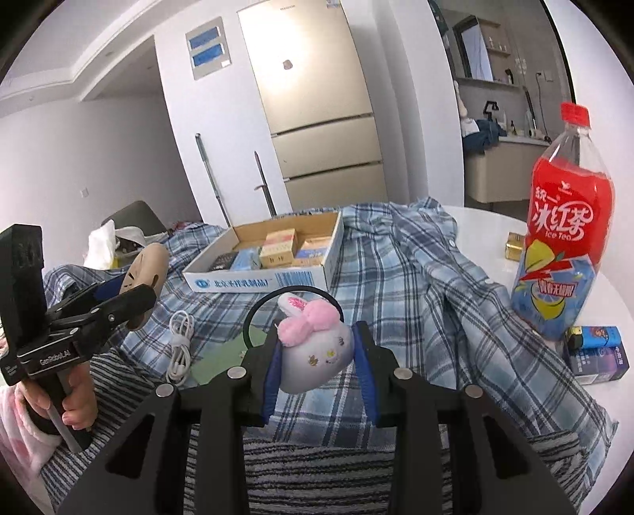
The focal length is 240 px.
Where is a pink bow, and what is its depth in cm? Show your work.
Location: (320, 315)
Edge pixels: (278, 336), (334, 307)
Size in the image = √((334 - 278)² + (336 - 307)²) = 63 px
True size ≈ 2.9 cm
Distance = focal length × true size / size in the image = 240 × 2.9 / 63 = 11.0 cm
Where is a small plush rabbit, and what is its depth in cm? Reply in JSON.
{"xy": [317, 347], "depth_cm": 10.1}
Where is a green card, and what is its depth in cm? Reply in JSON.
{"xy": [225, 356], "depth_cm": 23.8}
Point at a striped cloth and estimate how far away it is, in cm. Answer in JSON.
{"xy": [426, 303], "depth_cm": 22.7}
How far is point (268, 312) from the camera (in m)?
0.301
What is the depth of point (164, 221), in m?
2.828
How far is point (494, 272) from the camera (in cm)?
26.2
